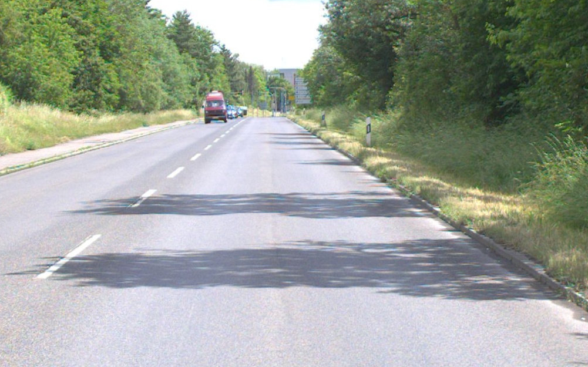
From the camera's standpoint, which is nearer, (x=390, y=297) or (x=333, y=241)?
(x=390, y=297)

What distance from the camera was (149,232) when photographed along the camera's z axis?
23956 millimetres

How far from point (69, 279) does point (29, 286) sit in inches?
27.7

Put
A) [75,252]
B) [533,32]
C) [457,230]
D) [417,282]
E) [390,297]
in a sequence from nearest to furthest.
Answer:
[390,297] → [417,282] → [75,252] → [457,230] → [533,32]

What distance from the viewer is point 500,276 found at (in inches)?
699

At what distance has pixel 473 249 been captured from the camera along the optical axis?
20.8m

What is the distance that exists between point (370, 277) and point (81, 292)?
9.49 feet

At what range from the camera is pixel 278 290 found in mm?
16313

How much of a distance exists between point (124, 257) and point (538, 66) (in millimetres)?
32087

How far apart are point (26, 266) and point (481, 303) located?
5587 millimetres

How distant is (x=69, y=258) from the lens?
19876 mm

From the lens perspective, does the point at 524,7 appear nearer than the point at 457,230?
No

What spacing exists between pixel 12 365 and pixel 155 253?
9.04 meters

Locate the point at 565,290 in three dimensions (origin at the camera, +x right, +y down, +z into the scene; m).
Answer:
(2.22, 0.87, 16.42)

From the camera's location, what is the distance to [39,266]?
19.2 meters

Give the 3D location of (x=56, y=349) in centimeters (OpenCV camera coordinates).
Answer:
(-147, 102, 1253)

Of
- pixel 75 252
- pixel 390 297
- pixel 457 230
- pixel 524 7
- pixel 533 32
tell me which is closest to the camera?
pixel 390 297

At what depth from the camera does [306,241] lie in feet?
73.7

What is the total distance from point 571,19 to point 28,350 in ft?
102

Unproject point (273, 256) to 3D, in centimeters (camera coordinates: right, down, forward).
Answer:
(-20, 72, 1997)

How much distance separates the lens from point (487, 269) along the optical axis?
18.5 metres

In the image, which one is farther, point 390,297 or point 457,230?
point 457,230

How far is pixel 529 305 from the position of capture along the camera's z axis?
601 inches
